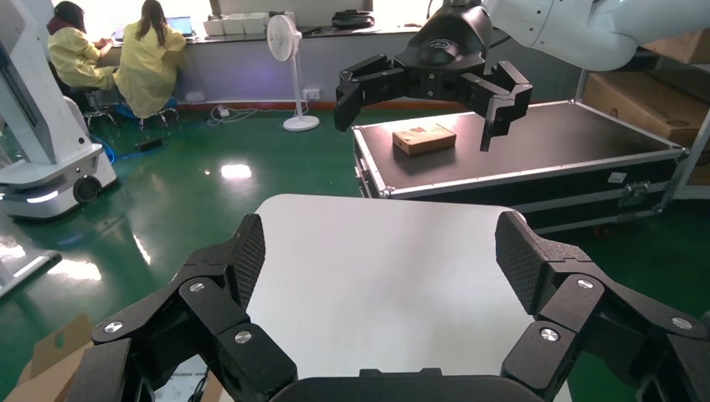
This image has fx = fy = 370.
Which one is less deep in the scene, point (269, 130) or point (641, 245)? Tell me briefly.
Point (641, 245).
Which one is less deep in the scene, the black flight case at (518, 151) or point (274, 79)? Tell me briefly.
The black flight case at (518, 151).
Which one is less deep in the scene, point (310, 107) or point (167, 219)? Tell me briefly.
Point (167, 219).
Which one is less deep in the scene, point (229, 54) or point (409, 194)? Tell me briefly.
Point (409, 194).
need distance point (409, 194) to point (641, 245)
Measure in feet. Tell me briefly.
Just about 4.9 feet.
